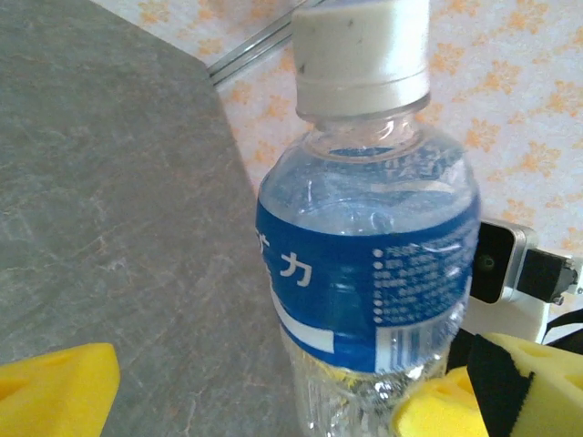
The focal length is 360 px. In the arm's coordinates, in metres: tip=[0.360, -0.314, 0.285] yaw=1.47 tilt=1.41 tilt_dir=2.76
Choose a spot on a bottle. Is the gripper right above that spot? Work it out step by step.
Bottle: at (364, 255)
Spot straight below the gripper: (291, 351)
Offset right in the image ≈ -0.018 m, ignoring height (the point only appears right of the landing spot because of the viewpoint)
Offset up in the image ≈ 0.006 m
Image right, in the arm's axes = (cos(yaw), sin(yaw)) = (cos(1.47), sin(1.47)) = (0.101, 0.995)
Image up, in the arm's axes = (-sin(yaw), cos(yaw)) = (-0.995, 0.101)
Move = offset right · image right + offset up · image up = -0.018 · (0.101, 0.995) + 0.006 · (-0.995, 0.101) = (-0.008, -0.017) m
Target = tip + move = (0.360, -0.314) + (-0.008, -0.017) = (0.352, -0.331) m
Distance to move = √((-0.008)² + (-0.017)²) = 0.019 m
Lined up (within 0.02 m)? 0.019 < 0.02, so yes
